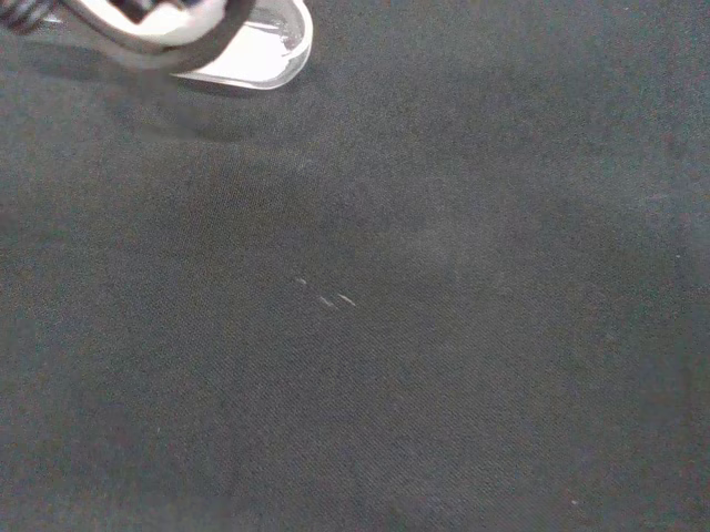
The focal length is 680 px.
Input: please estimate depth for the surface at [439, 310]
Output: 20 centimeters
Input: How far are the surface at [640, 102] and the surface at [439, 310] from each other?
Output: 10 centimeters
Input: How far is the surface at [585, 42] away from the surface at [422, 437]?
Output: 15 centimeters
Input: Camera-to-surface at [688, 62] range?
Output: 24 centimeters
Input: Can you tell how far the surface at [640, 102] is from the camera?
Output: 23 centimeters
